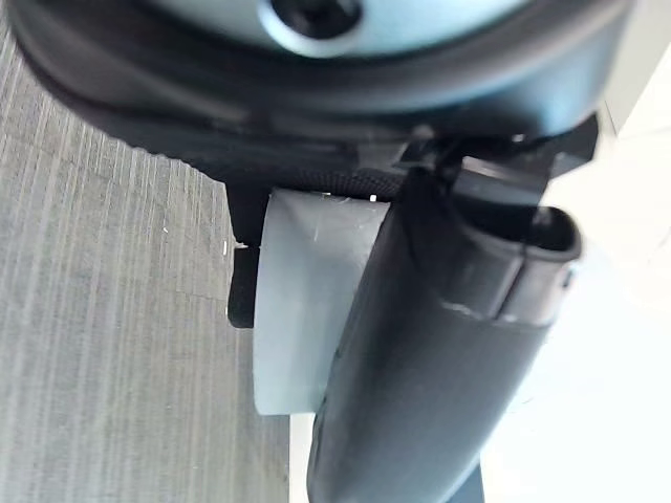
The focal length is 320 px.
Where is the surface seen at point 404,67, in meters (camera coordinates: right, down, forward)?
(0.007, -0.026, 0.042)

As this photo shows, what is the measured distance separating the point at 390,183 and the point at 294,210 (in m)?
0.03

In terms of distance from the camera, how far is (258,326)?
3.86 inches

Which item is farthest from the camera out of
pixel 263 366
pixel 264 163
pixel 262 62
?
pixel 263 366

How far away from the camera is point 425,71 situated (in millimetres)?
42

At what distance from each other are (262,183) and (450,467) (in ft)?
0.31

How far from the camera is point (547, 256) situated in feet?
0.17

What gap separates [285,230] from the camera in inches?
3.90

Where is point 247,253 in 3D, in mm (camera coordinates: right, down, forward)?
(-41, -4, 129)

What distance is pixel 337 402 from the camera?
0.08 m

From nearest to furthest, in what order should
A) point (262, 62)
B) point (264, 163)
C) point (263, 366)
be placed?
point (262, 62) < point (264, 163) < point (263, 366)

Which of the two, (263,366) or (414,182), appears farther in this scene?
(263,366)

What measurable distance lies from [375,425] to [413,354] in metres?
0.02

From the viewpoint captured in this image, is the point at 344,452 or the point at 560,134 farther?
the point at 344,452

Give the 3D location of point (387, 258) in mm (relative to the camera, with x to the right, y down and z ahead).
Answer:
(7, -1, 62)

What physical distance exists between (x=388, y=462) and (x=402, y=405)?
0.02 meters

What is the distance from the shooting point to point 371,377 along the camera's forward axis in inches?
2.73

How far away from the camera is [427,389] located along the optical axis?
6.5 centimetres

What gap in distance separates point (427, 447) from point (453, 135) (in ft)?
0.22

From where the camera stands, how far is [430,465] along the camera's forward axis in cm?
7.5

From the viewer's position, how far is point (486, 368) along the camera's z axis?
6.0 centimetres

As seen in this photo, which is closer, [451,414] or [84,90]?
[84,90]

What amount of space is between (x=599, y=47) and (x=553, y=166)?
0.02 metres
